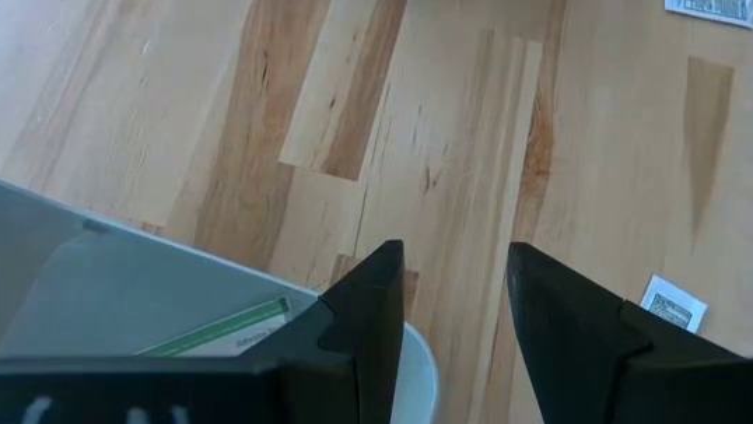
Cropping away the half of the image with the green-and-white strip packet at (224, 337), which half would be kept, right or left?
right
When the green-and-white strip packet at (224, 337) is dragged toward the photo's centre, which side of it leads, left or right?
right
